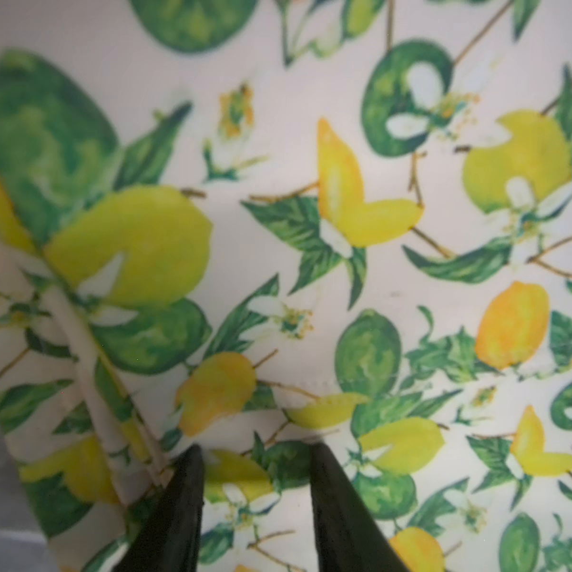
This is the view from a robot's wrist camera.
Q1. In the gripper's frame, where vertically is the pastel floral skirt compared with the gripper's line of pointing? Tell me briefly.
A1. Roughly 6.7 cm up.

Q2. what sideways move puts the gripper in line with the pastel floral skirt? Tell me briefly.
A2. My estimate is 0.7 cm to the right.

